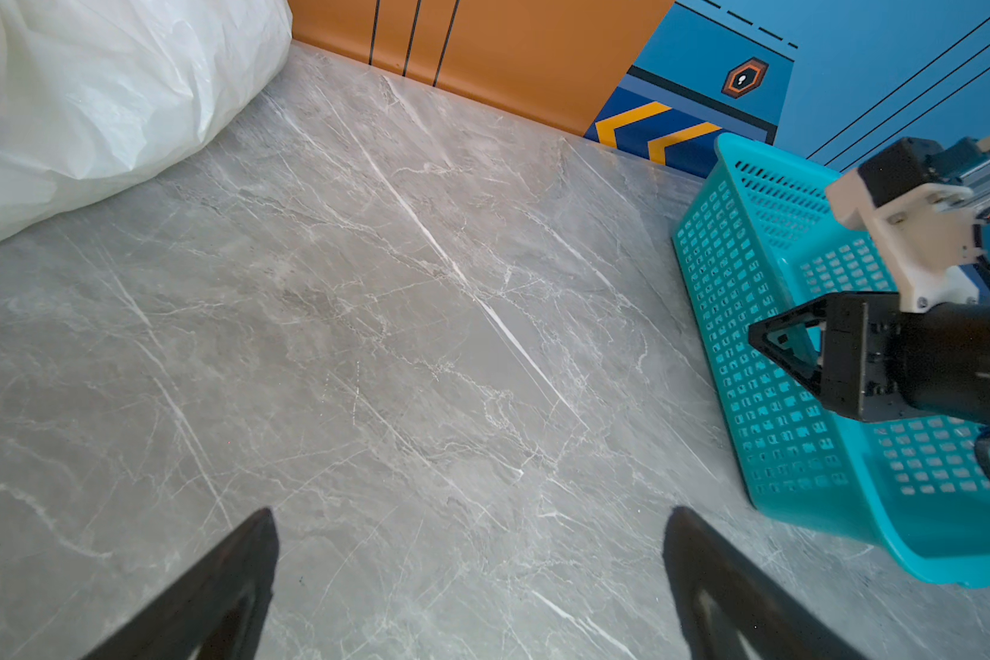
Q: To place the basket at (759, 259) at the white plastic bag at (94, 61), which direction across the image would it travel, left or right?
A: left
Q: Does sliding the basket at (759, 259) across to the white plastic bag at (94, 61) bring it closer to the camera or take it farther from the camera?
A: closer
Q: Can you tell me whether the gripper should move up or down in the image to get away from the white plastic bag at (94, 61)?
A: down
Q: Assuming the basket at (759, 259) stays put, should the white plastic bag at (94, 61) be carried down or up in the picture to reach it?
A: down
